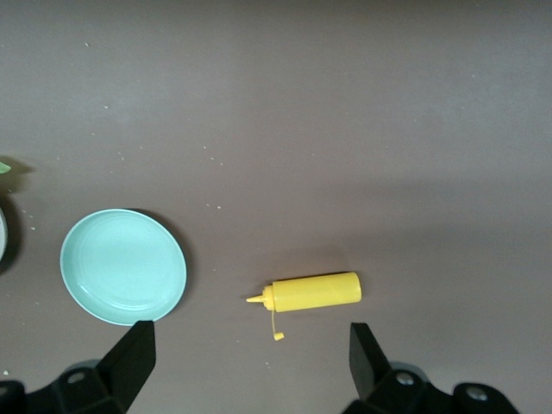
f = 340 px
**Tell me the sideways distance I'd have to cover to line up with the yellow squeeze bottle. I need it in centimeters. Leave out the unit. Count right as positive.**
+7

